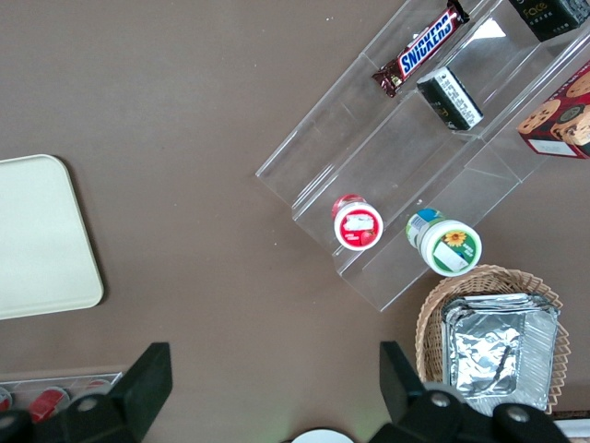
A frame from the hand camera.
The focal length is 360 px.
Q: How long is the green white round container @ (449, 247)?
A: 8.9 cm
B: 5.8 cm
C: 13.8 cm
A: A
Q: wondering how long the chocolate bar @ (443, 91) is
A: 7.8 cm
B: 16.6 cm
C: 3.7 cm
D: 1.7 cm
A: A
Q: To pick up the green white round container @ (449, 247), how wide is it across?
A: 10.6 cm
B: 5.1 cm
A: B
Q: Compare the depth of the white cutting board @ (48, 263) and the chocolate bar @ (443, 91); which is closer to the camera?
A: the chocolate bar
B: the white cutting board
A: A
